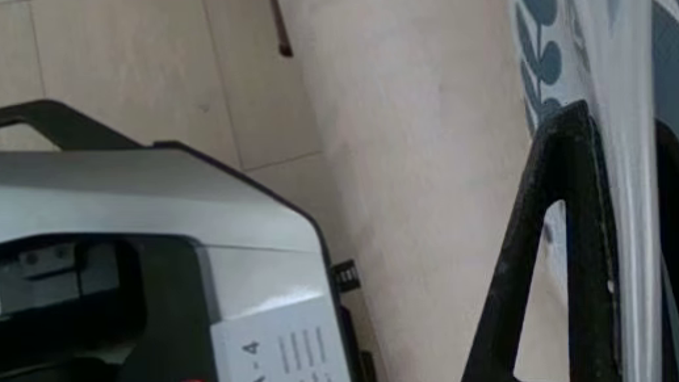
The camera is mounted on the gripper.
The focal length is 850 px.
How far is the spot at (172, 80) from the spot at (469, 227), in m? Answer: 0.955 m.
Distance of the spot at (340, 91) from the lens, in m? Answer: 0.201 m.
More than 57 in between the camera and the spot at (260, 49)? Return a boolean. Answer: False
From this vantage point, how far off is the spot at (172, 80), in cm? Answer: 110.7 cm.
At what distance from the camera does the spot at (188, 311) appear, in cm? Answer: 75.1 cm.
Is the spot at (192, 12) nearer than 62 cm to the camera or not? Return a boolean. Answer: False
